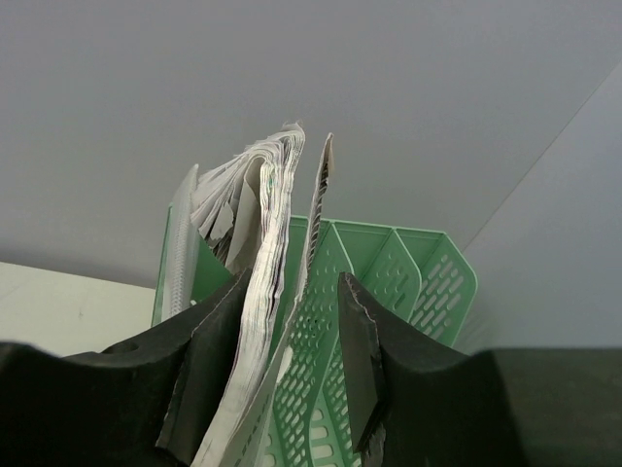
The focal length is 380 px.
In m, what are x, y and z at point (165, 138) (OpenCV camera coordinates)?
(-0.172, -0.119, 0.447)

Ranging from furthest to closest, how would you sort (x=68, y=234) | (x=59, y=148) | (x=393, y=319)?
(x=68, y=234), (x=59, y=148), (x=393, y=319)

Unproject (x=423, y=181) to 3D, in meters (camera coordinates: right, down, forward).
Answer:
(0.150, -0.077, 0.510)

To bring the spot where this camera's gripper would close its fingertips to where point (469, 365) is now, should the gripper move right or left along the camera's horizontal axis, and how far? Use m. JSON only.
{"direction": "right", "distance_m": 0.022}

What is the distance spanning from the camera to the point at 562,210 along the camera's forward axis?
43.7cm

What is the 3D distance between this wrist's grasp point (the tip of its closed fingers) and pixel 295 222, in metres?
0.21

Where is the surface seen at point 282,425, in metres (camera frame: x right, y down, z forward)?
(-0.037, 0.240, 0.487)

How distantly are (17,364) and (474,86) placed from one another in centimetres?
48.5

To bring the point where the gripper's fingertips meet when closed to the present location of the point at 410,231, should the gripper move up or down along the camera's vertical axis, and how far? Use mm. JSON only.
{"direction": "up", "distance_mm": 26}

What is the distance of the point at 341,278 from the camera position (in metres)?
0.14

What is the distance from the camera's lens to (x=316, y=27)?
383 mm

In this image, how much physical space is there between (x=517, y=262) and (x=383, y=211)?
0.18 metres

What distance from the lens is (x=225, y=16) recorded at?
0.37m

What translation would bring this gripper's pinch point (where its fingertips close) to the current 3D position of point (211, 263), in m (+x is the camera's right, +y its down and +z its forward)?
(-0.096, 0.008, 0.242)

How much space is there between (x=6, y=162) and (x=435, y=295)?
0.55 meters

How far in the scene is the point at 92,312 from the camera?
1.715ft

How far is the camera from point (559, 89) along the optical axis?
1.425 feet

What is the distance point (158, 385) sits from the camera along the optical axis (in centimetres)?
6.0

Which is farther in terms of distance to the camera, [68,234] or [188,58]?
[68,234]

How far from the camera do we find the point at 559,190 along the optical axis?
1.463 ft

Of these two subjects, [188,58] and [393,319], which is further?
[188,58]

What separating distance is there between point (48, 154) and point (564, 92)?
2.004 feet

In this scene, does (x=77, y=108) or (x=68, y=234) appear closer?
(x=77, y=108)

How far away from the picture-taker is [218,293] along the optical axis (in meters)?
0.12

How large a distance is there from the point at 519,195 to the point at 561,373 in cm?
54.3

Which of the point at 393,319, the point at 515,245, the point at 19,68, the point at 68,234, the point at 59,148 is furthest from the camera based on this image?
the point at 68,234
